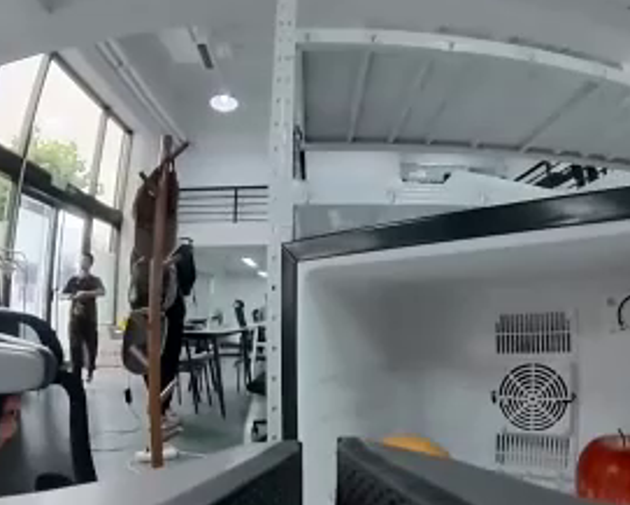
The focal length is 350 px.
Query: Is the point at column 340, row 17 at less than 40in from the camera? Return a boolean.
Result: False
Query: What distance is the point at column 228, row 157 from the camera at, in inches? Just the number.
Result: 263.1
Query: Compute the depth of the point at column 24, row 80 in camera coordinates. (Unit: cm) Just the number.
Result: 336.4
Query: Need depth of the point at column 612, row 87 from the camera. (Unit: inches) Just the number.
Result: 32.5
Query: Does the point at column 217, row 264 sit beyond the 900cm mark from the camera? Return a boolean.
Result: False
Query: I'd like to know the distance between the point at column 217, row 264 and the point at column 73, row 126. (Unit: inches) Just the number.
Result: 127.5
